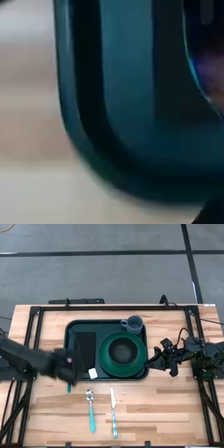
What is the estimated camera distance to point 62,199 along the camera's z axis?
0.812 ft

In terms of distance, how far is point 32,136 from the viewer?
249 mm

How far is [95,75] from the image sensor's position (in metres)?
0.24

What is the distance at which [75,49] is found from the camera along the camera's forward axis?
23.6cm

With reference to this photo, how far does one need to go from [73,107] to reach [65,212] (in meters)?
0.06

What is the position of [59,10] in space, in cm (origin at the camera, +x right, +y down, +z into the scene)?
(-2.6, -5.4, 23.6)

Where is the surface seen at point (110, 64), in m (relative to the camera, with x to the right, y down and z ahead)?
(0.001, -0.027, 0.242)

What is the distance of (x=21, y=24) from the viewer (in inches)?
9.87

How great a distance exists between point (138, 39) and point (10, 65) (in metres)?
0.07

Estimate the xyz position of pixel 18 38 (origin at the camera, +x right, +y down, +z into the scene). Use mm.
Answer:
(-51, -41, 251)

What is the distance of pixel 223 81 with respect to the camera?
0.308 feet

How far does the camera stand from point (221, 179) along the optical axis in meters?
0.23

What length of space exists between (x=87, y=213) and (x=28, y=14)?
4.69 inches

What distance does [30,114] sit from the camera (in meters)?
0.25

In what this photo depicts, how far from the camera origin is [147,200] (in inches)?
9.05

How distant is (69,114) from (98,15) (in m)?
0.06
